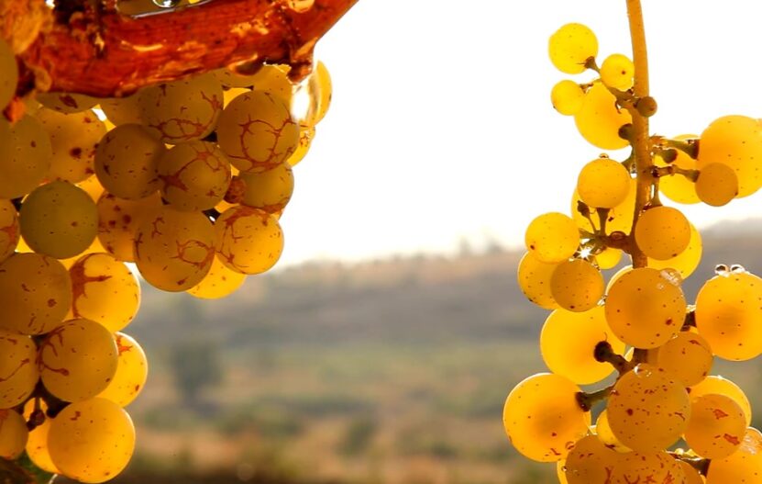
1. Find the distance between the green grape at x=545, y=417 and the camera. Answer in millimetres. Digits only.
235
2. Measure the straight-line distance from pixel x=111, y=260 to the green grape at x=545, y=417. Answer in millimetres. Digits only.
83
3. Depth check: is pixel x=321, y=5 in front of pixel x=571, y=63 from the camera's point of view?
yes
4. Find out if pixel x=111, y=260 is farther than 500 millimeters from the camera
no
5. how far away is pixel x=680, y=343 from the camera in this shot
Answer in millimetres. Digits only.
227
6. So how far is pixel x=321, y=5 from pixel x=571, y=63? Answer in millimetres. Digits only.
61
